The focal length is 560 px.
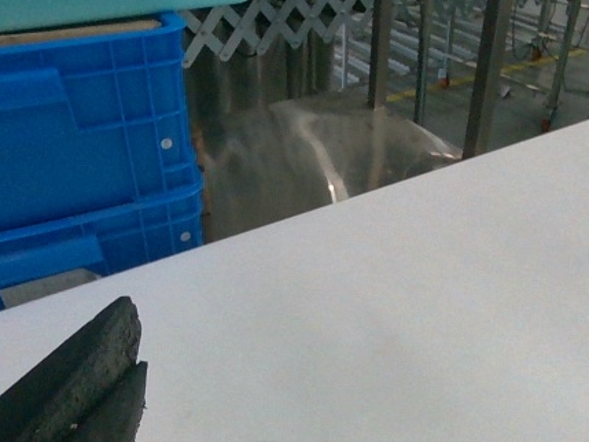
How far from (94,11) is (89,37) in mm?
63

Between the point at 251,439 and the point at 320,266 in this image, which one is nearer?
the point at 251,439

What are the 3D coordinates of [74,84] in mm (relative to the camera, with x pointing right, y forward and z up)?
(-181, 465, 114)

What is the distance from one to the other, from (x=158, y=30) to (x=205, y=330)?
0.842ft

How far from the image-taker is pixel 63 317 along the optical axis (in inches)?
18.92

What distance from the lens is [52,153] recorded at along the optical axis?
0.49 m

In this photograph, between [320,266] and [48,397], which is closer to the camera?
[48,397]

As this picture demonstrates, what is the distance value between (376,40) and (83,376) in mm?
1432

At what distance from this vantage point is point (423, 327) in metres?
0.47

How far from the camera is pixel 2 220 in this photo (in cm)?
49.9

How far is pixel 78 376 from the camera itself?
86mm

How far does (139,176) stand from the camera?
1.742ft

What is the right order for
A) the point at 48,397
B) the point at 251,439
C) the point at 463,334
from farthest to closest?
the point at 463,334 → the point at 251,439 → the point at 48,397

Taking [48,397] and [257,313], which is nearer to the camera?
[48,397]

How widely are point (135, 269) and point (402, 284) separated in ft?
0.82

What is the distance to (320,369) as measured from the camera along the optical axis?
16.88 inches

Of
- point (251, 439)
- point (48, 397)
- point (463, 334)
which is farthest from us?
point (463, 334)

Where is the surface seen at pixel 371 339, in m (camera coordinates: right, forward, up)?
(0.063, 0.456, -0.096)

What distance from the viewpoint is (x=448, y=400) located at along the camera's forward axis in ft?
1.32

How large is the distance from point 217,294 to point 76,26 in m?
0.28

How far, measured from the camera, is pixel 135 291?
19.90 inches

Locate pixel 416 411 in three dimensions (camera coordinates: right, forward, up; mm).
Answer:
(87, 396, -134)

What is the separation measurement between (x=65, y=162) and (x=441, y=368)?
0.36 meters
